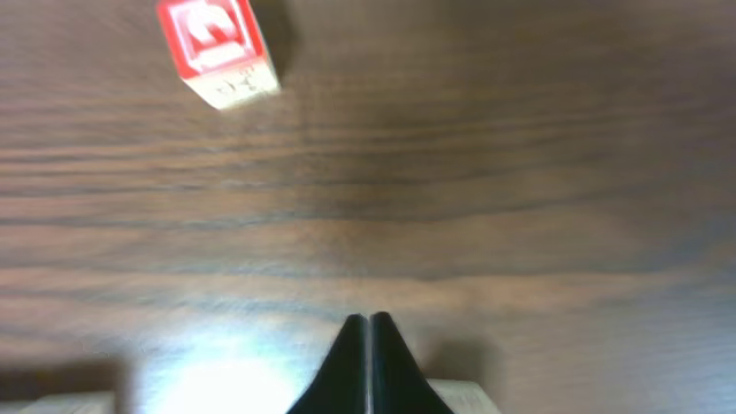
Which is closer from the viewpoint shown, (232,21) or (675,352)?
(232,21)

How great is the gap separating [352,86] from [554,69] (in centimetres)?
9.2

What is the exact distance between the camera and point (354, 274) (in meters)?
0.16

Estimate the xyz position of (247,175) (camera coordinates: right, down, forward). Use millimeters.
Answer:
(-49, -13, 157)

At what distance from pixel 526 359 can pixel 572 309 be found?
1.18 inches

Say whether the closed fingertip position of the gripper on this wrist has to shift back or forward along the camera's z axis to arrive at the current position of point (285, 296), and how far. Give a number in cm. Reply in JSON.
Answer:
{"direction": "forward", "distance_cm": 6.1}

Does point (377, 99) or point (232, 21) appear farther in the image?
point (377, 99)

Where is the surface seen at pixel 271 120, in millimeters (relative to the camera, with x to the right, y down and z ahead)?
(-39, -36, 158)

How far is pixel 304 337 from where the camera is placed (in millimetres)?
155

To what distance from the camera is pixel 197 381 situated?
0.15 meters

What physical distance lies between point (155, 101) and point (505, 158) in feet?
0.50

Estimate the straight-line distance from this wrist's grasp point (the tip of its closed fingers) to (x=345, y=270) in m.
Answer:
0.06

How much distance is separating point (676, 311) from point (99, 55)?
275 millimetres

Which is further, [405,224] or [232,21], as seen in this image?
[405,224]

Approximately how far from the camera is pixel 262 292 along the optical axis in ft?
0.51

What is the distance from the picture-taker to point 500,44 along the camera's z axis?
0.546 ft

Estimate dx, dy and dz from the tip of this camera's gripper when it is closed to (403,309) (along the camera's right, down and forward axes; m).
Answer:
(0.017, 0.010, 0.064)

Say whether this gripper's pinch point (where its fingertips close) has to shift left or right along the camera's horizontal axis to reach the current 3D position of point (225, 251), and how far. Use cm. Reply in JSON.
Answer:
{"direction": "left", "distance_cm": 5.7}

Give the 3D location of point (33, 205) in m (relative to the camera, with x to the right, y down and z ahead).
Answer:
(-0.135, 0.000, 0.150)

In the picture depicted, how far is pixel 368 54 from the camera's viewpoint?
162 millimetres

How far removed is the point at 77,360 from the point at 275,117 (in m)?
0.13

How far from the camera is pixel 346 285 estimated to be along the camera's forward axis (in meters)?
0.16

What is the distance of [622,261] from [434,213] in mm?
89

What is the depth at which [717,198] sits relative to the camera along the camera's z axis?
0.558 ft

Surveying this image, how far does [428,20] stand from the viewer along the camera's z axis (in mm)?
165
